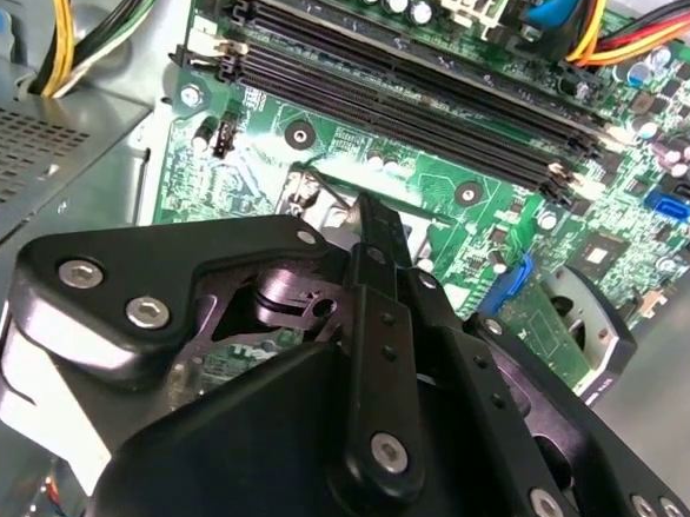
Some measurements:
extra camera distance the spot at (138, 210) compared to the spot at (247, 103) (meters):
0.03
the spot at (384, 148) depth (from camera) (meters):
0.19
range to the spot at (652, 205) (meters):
0.20
